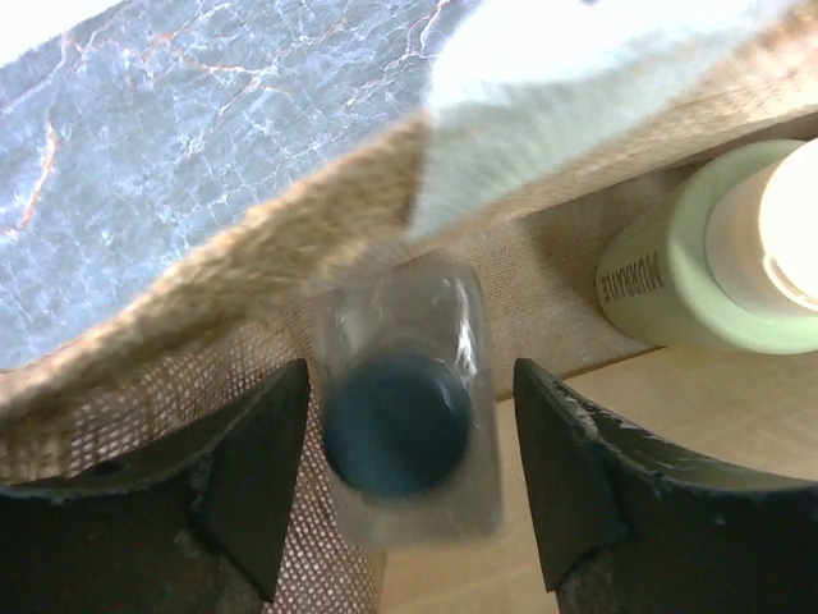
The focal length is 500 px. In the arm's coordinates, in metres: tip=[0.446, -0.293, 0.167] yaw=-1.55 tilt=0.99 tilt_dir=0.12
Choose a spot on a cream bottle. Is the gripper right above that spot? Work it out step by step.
Cream bottle: pixel (748, 229)
Where the gripper would land: (451, 364)
Error right in the image ≈ 0.091 m
Error up in the image ≈ 0.035 m
Image right, in the arm's axes = (cos(yaw), sin(yaw)) = (cos(-1.55), sin(-1.55)) = (0.021, -1.000)
Image up, in the arm's axes = (-sin(yaw), cos(yaw)) = (1.000, 0.021)
Move = error right * image right + error up * image up = 0.091 * (0.021, -1.000) + 0.035 * (1.000, 0.021) = (0.037, -0.090) m
Goal = tip + move = (0.446, -0.293) + (0.037, -0.090) = (0.483, -0.383) m
Length of the move = sqrt(0.037^2 + (-0.090)^2) = 0.097 m
Lined up (within 0.02 m)? 0.097 >= 0.02, so no
